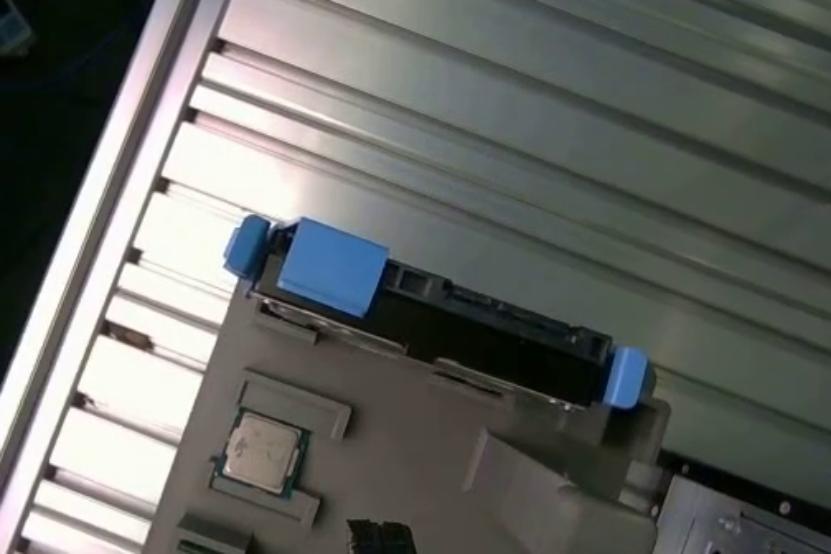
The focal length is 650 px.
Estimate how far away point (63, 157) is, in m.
1.152
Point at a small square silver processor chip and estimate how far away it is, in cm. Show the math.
Pixel: (261, 446)
Endpoints: (228, 441), (295, 464)
Apparent size = sqrt((295 - 228)**2 + (464 - 441)**2) = 71 px
Real size ~ 3.5 cm
Distance from the camera = focal length * real size / apparent size = 650 * 3.5 / 71 = 32.0 cm
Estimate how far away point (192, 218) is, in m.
0.340
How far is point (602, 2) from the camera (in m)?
0.345
